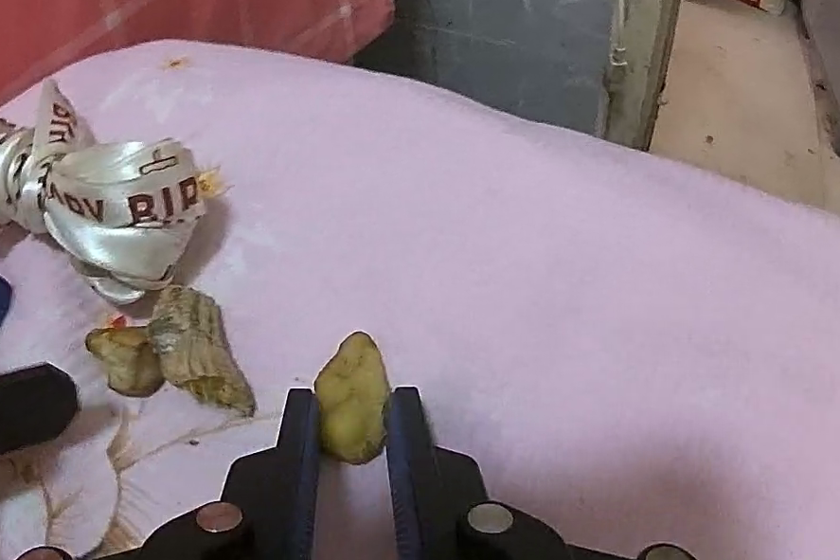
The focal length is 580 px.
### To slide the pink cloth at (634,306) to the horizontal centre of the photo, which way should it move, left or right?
left

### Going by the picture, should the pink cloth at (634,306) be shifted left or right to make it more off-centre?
right

